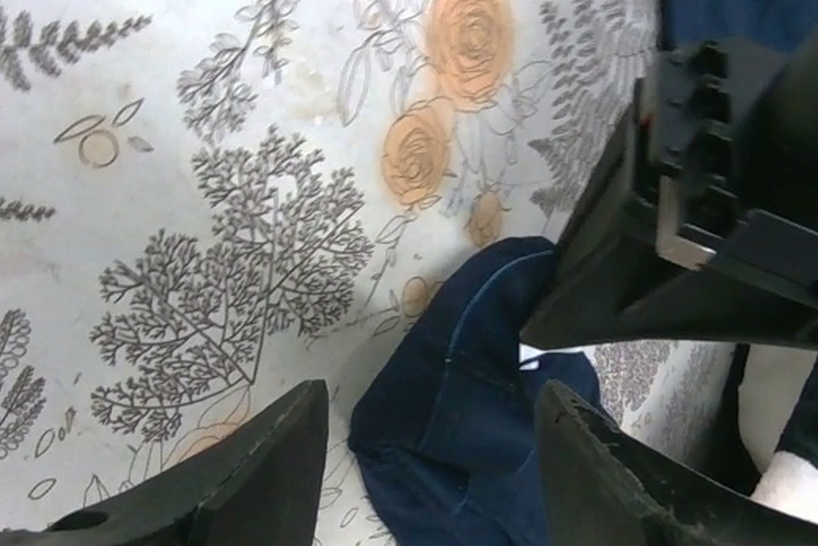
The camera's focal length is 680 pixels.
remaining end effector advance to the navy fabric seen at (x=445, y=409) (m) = 0.02
